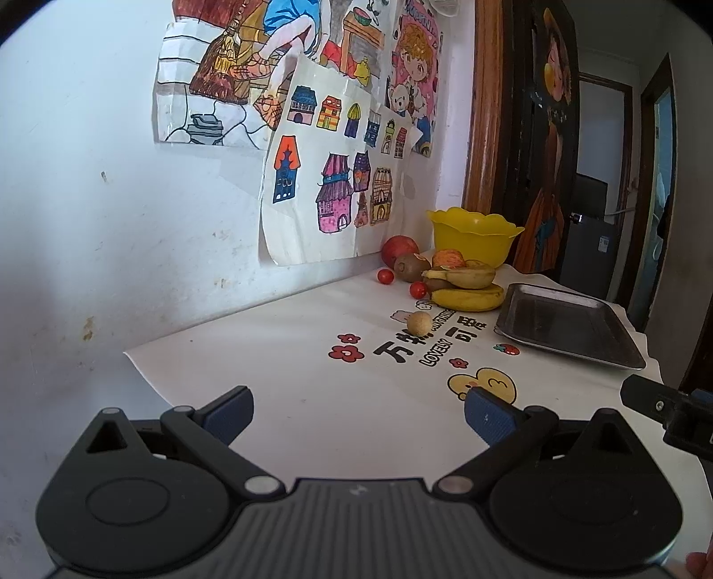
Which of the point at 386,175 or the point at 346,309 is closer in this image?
the point at 346,309

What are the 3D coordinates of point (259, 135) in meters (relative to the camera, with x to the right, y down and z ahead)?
(-0.104, -0.183, 0.306)

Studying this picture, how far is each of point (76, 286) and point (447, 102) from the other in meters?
0.873

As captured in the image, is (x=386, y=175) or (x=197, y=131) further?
(x=386, y=175)

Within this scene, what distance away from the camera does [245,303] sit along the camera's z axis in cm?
36.3

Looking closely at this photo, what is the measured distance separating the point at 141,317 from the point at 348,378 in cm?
19.2

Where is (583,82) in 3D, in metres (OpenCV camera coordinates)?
(1.785, -1.771, 1.657)

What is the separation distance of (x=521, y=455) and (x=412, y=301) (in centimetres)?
39.8

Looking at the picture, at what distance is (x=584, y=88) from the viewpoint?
65.88 inches

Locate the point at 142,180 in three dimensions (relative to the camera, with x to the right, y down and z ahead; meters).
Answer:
(-0.177, -0.105, 0.216)

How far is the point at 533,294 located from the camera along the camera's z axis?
56.5cm

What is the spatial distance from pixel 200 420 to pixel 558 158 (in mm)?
1542

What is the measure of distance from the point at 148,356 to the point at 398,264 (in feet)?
1.322

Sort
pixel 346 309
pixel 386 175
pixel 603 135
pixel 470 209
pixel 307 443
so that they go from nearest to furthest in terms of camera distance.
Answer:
1. pixel 307 443
2. pixel 346 309
3. pixel 386 175
4. pixel 470 209
5. pixel 603 135

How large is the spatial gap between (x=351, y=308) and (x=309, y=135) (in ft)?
0.738

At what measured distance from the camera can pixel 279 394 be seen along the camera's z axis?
0.230 metres

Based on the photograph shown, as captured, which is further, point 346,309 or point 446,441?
point 346,309

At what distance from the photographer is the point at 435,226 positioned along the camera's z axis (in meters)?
0.684

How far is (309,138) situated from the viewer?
36.9 cm

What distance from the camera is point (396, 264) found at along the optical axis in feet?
1.780

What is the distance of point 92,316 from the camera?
0.674ft

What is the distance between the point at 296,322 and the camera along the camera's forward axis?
0.347 m

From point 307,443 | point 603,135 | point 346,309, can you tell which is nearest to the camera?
point 307,443
